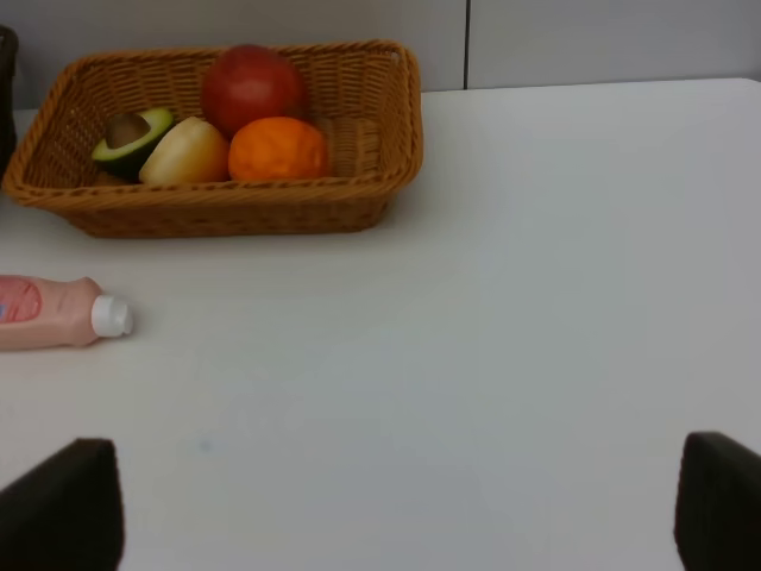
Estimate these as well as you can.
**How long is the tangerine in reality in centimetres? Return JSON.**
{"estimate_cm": 6.9}

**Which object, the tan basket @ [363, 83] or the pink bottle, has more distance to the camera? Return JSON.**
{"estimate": "tan basket"}

